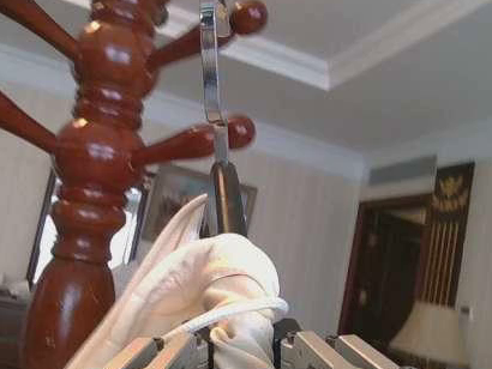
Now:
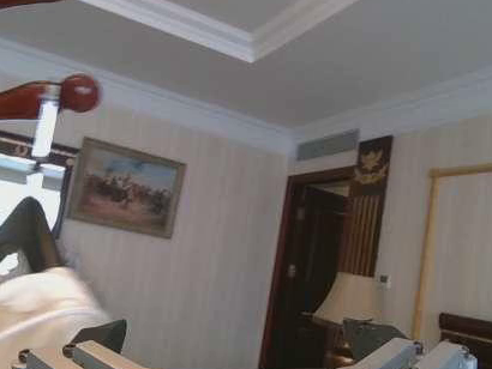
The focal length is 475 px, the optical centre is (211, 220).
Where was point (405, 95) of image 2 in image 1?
[488, 120]
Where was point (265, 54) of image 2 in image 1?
[343, 81]
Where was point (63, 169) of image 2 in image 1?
[140, 192]
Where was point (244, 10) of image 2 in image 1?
[322, 39]
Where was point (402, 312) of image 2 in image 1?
[487, 346]
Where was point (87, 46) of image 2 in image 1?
[167, 75]
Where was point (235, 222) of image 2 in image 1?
[305, 246]
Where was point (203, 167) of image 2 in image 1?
[274, 191]
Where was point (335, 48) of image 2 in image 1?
[416, 74]
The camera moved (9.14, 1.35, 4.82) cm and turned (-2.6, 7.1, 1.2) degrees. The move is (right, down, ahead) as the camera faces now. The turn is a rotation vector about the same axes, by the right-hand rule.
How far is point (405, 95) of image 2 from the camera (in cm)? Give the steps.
In image 1: (488, 120)
Lens distortion: small
With the camera's turn undone = (488, 120) rotated by (2.6, -7.1, -1.2) degrees = (414, 99)
Disparity in x = 414 - 405 = 9 px, too small to triangulate
Depth ≈ 298.5 cm
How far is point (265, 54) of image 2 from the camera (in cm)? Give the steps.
In image 1: (343, 81)
Lens distortion: small
With the camera's turn undone = (343, 81) rotated by (2.6, -7.1, -1.2) degrees = (280, 59)
Disparity in x = 280 - 265 = 15 px
Pixels from centre = 280 - 211 = 69 px
Depth = (focal length · move right - pixels from centre · move ahead) / disparity = (475 · 9.14 - 69 · 4.82) / 15 = (4341.5 - 332.58) / 15 = 4008.92 / 15 = 267.3 cm
